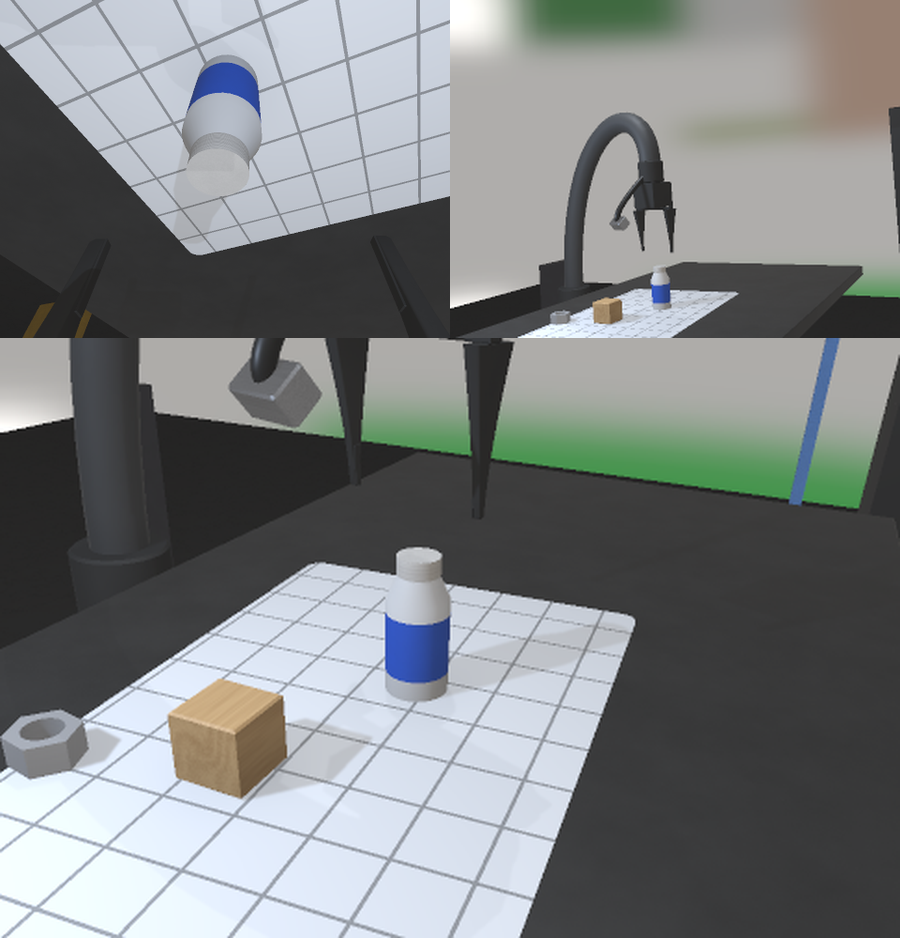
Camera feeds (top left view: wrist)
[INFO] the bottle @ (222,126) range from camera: 13.9 cm
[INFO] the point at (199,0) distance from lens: 17.8 cm
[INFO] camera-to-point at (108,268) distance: 38.8 cm
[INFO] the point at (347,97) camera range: 21.2 cm
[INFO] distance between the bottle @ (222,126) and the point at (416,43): 15.2 cm
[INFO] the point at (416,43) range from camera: 18.4 cm
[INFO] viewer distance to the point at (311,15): 17.8 cm
